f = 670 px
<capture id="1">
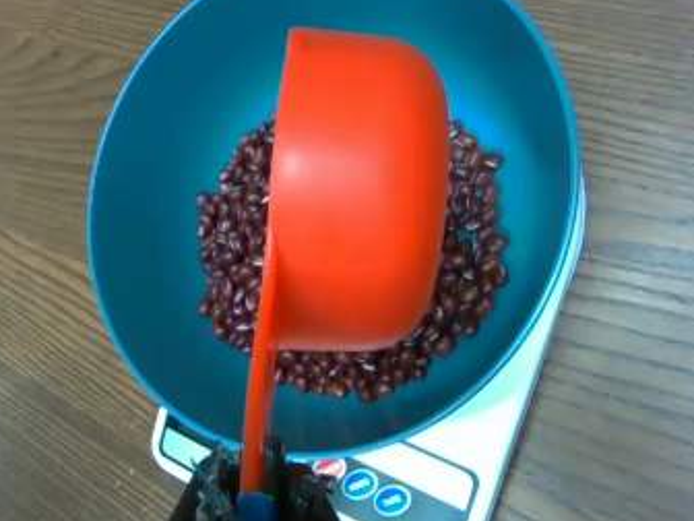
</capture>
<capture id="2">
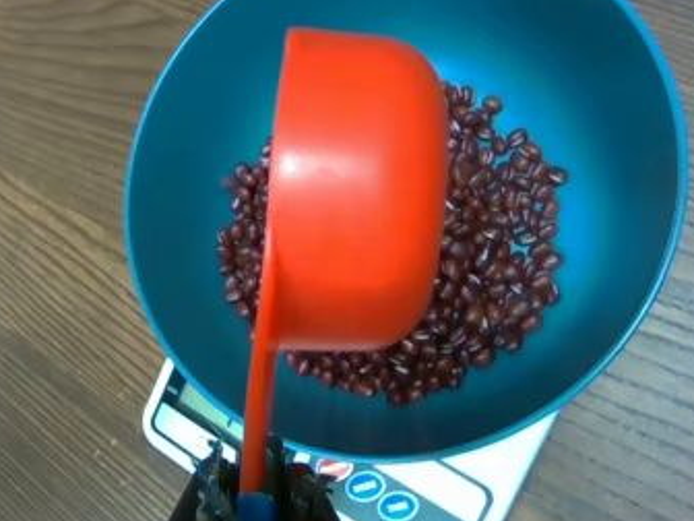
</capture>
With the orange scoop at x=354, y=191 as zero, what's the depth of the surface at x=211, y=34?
It's 12.5 centimetres farther away.
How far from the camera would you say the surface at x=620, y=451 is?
The surface at x=620, y=451 sits about 26.2 centimetres away.
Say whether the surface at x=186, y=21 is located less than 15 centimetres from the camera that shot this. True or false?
false
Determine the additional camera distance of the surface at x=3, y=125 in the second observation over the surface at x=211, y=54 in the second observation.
That's about 14.1 centimetres.
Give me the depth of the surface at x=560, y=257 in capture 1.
17.7 centimetres from the camera.
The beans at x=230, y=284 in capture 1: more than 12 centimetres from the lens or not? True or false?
true
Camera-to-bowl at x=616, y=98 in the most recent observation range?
Its depth is about 20.8 centimetres.
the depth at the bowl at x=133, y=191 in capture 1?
Around 25.4 centimetres.
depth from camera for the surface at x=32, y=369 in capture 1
36.8 centimetres, roughly.
